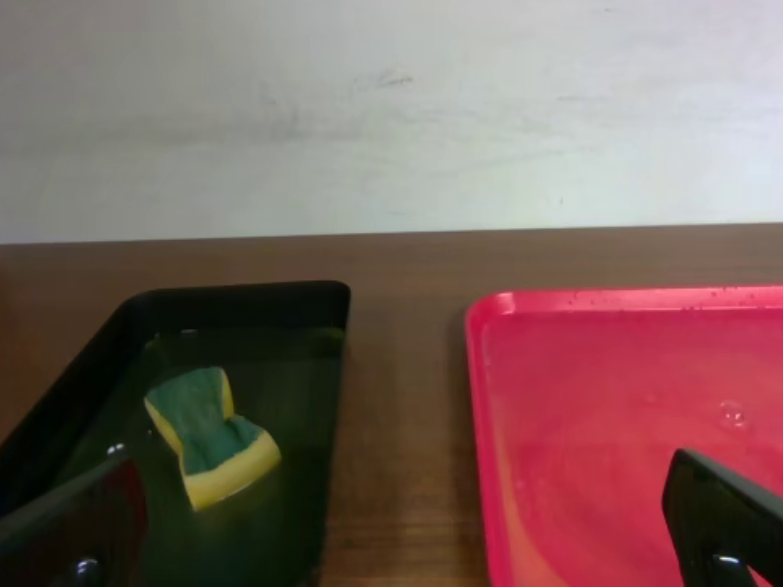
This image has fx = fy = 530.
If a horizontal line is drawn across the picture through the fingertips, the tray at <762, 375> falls above it.
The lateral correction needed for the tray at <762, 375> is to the right.
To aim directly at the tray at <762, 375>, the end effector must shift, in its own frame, down.
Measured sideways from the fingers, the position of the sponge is 101 millimeters to the left.
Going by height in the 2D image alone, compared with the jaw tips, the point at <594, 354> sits higher.
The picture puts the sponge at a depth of 299 millimeters.
